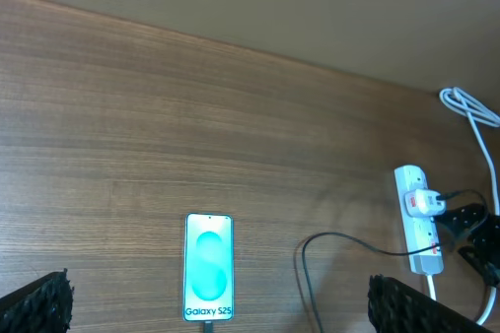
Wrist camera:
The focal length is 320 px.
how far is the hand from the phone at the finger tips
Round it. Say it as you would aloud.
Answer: thirty-seven centimetres
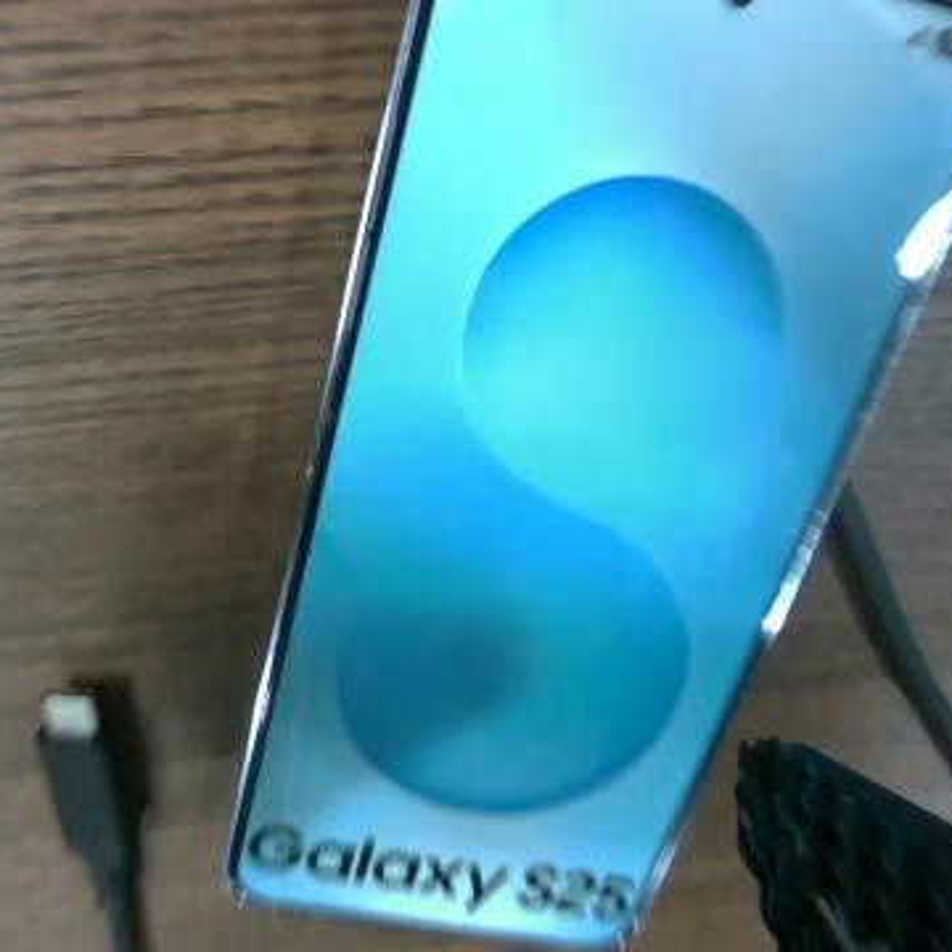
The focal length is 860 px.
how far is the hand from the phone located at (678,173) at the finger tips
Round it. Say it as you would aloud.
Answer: eight centimetres
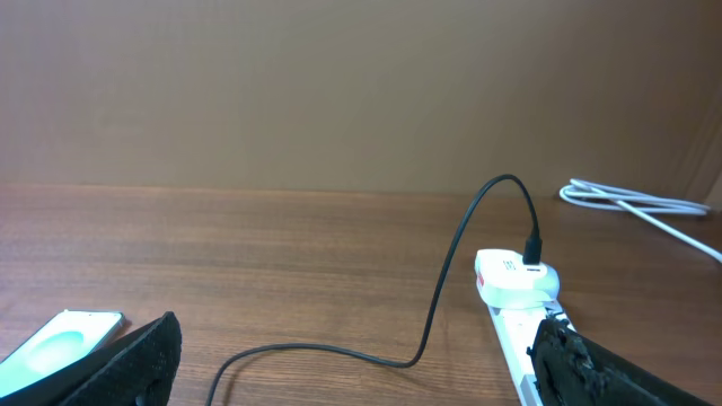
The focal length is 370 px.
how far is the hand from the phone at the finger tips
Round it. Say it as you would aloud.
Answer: thirty-six centimetres
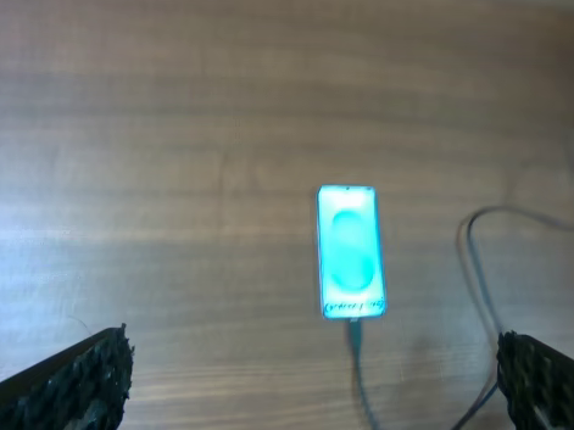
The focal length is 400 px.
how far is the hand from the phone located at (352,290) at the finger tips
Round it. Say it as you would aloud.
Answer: thirty-four centimetres
